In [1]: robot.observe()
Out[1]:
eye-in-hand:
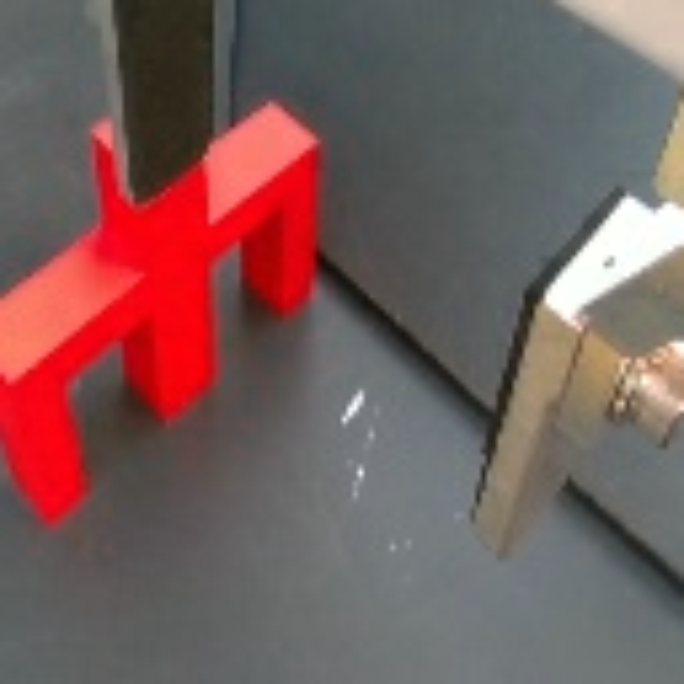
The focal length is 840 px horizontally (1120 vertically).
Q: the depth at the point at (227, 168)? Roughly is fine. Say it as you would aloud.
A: thirty-six centimetres
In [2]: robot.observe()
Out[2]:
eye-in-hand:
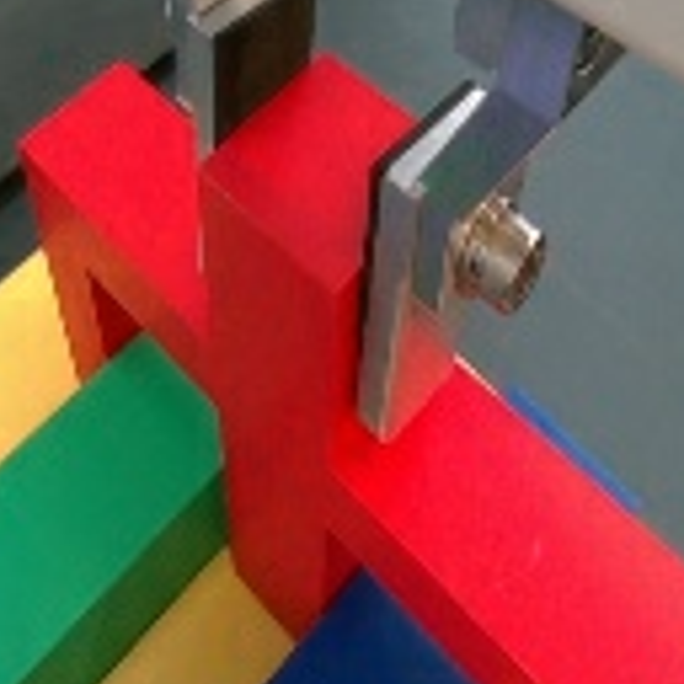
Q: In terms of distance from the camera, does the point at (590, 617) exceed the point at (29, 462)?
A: nope
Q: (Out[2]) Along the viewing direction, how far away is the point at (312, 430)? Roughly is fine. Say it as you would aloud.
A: fourteen centimetres
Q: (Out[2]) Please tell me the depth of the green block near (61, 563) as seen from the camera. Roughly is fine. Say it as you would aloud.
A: eighteen centimetres
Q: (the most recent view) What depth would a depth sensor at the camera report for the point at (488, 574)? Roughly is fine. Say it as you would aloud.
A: fourteen centimetres
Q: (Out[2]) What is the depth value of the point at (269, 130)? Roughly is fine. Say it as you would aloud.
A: fourteen centimetres
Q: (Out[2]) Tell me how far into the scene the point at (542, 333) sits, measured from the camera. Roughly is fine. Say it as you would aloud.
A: thirty-three centimetres
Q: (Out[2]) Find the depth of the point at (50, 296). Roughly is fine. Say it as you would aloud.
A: twenty-five centimetres
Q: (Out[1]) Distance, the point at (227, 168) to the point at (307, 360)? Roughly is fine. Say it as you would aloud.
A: eight centimetres
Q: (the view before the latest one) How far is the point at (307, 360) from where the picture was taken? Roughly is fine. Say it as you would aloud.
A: forty centimetres
